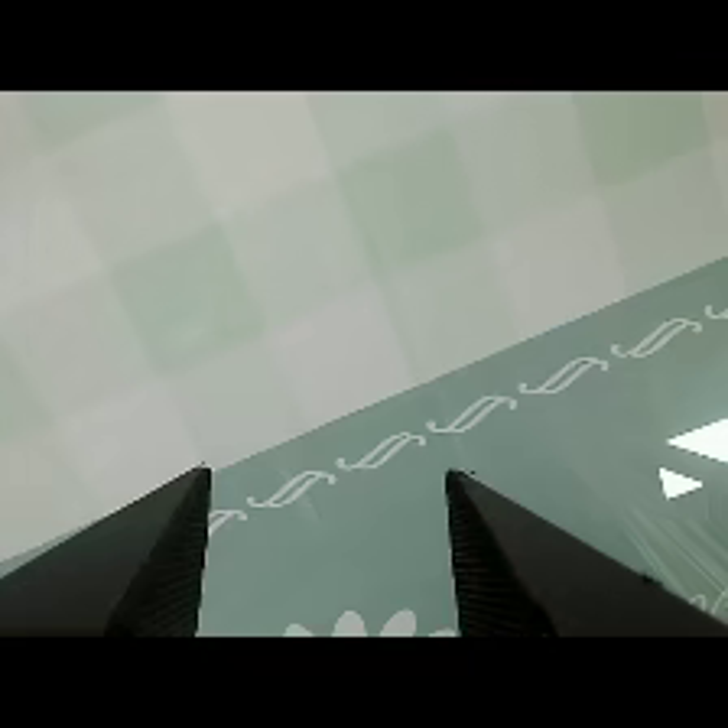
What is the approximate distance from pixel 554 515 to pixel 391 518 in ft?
0.204

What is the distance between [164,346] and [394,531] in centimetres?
10.8

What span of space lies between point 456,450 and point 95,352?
12.9 centimetres

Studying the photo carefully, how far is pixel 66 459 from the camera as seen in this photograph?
10.47 inches

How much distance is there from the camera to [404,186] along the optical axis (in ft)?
0.816

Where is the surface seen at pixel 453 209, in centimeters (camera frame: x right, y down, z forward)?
(3.7, -5.4, 25.3)

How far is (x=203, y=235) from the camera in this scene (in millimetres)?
246

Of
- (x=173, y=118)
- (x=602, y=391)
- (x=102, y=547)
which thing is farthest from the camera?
(x=602, y=391)

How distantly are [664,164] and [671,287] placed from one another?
0.139ft

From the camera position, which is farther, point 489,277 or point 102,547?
point 489,277

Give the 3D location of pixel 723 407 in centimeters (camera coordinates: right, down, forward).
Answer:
(14.0, 1.1, 28.5)

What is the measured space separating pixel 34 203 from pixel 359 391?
12.0 cm

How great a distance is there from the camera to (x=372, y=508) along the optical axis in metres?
0.285

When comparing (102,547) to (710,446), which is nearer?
(102,547)

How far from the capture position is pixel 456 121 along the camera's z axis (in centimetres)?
24.4

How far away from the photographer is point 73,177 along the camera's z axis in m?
0.236

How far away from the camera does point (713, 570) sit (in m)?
0.311

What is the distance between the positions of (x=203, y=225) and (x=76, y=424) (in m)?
0.080

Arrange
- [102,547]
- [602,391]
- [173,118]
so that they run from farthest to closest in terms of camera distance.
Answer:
[602,391], [173,118], [102,547]

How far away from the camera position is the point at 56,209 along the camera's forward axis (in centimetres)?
23.9

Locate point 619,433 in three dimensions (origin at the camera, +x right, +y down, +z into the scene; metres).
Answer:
(0.102, 0.021, 0.285)

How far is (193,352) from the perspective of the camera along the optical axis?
0.259 m

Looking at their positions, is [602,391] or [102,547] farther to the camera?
[602,391]
